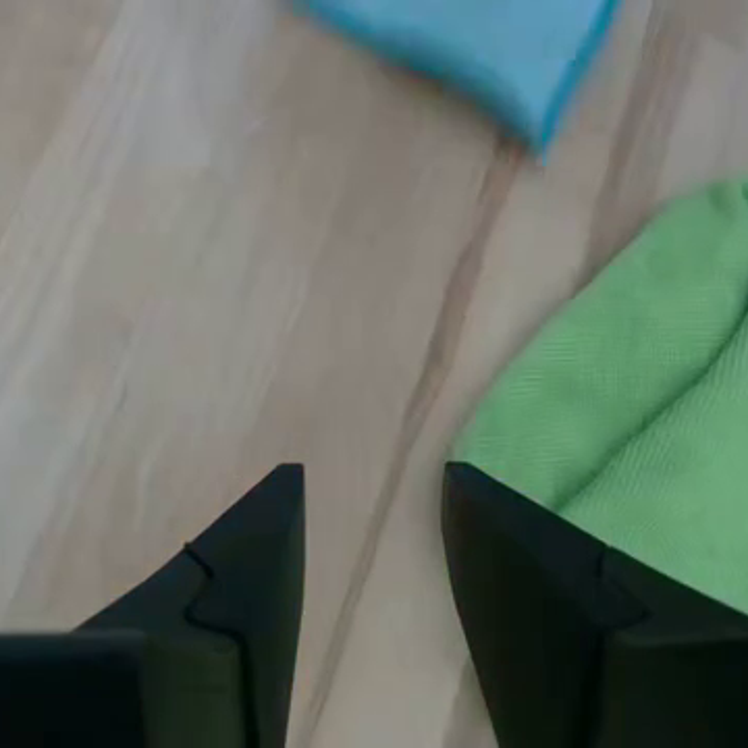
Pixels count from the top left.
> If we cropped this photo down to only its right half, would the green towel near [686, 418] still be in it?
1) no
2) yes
2
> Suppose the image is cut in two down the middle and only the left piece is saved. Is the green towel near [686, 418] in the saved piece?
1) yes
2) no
2
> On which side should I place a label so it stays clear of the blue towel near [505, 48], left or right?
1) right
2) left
2
